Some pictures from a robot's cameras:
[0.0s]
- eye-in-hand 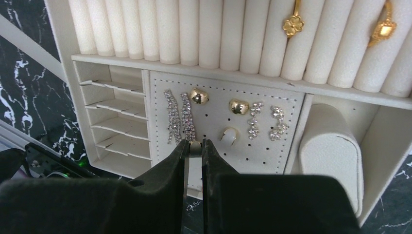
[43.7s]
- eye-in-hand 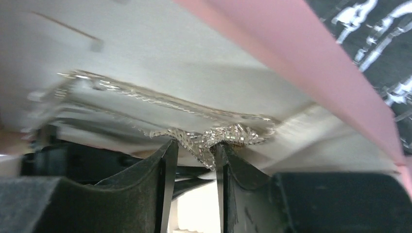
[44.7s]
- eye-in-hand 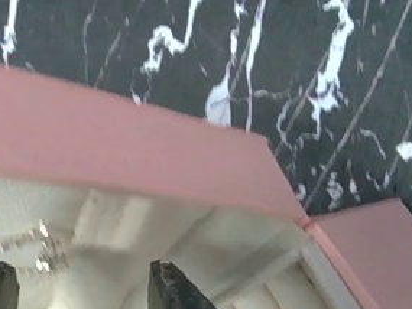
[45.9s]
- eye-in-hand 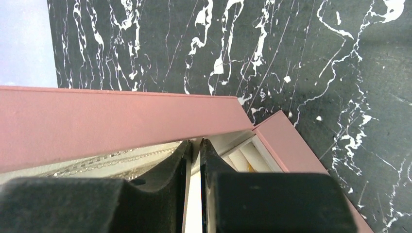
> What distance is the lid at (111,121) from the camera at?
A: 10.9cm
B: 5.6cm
A
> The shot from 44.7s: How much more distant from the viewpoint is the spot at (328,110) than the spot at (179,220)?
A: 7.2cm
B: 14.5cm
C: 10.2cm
C
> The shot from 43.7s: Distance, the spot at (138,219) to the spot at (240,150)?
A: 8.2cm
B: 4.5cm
A
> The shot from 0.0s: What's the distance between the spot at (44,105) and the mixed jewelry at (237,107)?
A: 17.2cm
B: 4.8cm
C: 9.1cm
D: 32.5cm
D
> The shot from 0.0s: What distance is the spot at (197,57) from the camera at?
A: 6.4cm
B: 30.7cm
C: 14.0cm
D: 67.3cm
C
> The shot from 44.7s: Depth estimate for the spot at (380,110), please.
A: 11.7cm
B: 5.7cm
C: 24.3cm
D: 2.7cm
C
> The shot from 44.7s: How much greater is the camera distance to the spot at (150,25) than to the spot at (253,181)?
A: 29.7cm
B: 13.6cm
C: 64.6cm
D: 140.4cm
B
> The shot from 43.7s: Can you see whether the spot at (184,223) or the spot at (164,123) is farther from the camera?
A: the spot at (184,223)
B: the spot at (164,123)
A
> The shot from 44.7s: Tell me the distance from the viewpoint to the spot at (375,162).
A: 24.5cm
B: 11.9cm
A
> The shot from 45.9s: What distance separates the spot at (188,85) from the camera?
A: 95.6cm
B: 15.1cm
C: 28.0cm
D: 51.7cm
C
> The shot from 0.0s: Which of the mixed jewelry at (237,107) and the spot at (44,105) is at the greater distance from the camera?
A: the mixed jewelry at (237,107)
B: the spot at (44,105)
B
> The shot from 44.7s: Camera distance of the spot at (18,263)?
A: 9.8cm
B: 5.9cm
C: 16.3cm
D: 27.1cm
C
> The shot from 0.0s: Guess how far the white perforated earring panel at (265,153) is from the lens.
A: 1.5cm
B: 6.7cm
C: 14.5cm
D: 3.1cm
C
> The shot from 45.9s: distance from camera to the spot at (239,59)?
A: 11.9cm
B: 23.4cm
B
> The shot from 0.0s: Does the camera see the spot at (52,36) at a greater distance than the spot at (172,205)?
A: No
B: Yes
B
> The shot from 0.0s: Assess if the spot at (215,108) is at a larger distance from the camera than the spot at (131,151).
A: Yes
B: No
B
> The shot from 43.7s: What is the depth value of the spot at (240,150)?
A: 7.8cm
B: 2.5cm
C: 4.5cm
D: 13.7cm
D
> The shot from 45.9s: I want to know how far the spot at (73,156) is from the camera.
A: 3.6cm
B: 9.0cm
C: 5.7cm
B
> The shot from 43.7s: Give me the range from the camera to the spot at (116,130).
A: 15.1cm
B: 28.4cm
A
